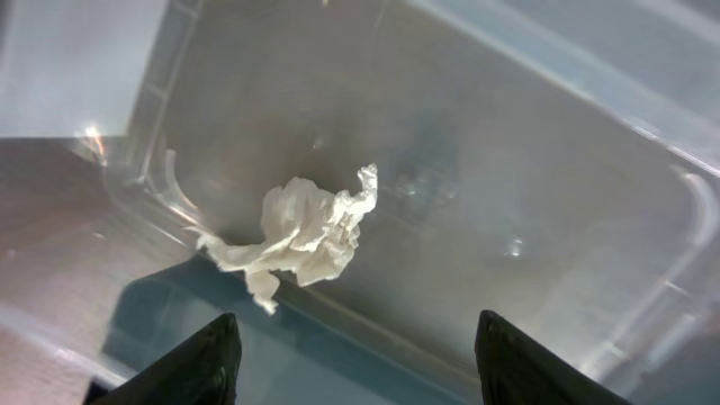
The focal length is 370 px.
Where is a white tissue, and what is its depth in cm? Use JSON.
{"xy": [311, 218], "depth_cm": 17.4}
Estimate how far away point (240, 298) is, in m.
0.198
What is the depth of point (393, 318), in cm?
21.8
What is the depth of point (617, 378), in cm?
20.9
